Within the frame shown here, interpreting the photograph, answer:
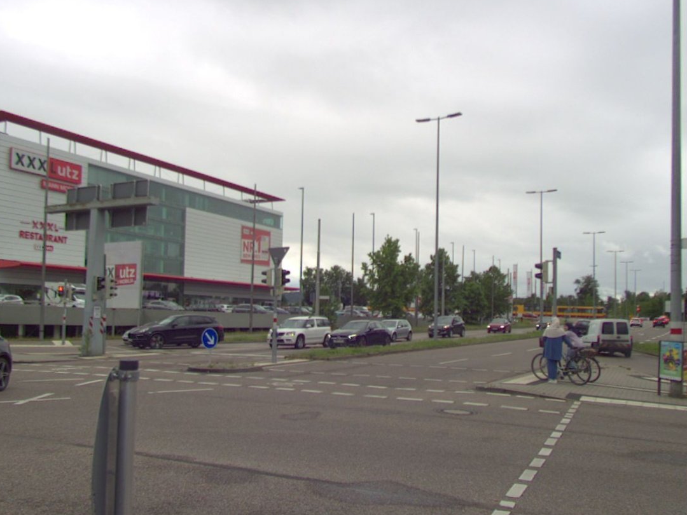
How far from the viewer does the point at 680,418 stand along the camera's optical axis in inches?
456

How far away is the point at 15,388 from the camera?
12619 mm

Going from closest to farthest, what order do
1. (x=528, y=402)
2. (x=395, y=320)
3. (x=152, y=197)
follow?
1. (x=528, y=402)
2. (x=152, y=197)
3. (x=395, y=320)

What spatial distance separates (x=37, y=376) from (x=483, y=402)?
37.6ft

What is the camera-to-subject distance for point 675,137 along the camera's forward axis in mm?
15191

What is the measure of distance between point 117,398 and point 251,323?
45.0m

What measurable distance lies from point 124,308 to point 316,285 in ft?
64.1

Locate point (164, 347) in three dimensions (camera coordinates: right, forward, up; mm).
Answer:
(-8597, 29950, -4199)

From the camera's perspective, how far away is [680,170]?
15.1 metres

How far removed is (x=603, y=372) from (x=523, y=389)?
333 centimetres

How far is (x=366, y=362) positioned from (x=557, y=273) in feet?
26.6

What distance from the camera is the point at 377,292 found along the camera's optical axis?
7281 centimetres

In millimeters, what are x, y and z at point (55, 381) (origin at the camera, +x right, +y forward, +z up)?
(-6876, 14774, -2868)

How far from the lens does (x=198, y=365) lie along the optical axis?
2140 centimetres

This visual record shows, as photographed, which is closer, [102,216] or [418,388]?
[418,388]

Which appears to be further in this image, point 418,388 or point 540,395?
point 418,388

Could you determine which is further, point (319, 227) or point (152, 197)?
point (319, 227)

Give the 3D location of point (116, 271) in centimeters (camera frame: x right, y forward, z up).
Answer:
(-1483, 4080, -89)

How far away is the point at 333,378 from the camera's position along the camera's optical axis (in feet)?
56.7

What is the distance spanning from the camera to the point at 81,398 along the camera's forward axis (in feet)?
38.2

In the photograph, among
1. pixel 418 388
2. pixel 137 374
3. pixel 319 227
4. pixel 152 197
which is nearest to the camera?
pixel 418 388

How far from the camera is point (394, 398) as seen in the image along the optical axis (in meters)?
13.0

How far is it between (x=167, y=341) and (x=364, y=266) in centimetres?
4349
